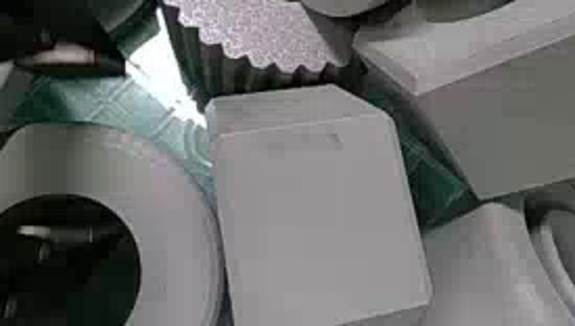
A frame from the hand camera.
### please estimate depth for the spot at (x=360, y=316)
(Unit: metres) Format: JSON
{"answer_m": 0.106}

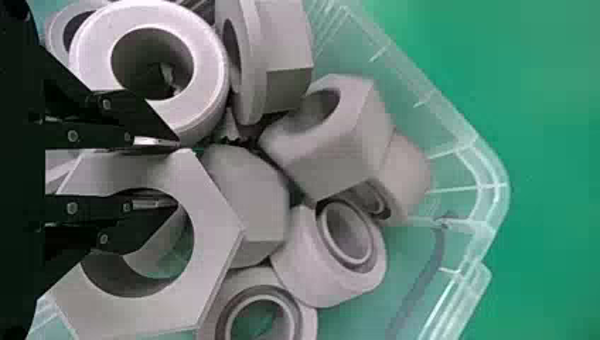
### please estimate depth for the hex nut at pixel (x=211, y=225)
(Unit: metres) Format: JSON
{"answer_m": 0.149}

